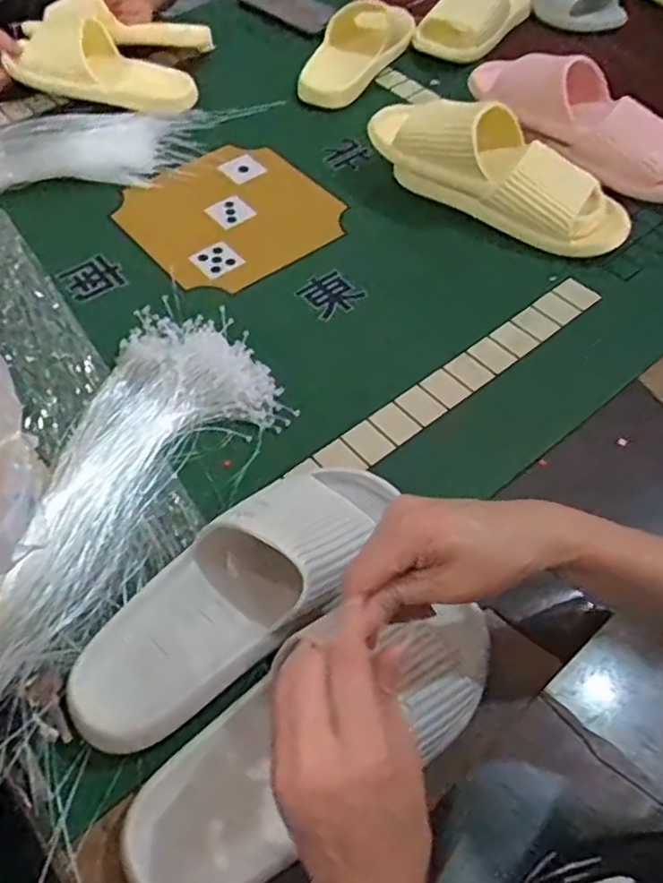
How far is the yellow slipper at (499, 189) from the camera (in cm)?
69.1
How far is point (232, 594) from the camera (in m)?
0.420
